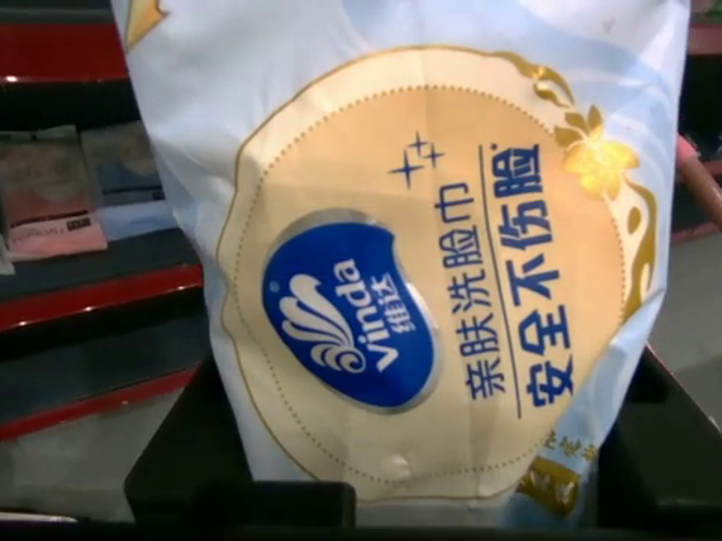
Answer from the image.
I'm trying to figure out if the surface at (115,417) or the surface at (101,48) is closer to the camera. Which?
the surface at (101,48)
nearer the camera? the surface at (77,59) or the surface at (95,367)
the surface at (77,59)
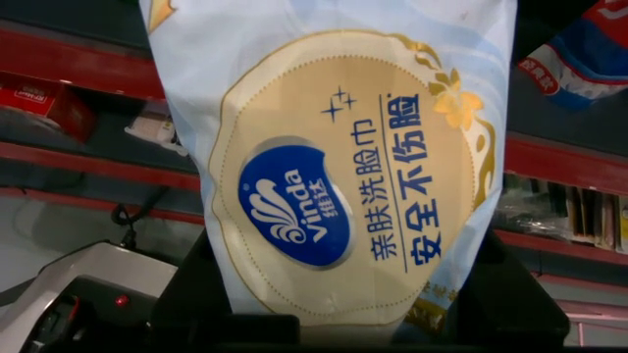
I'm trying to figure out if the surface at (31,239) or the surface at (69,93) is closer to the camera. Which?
the surface at (69,93)
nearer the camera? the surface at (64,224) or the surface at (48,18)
the surface at (48,18)
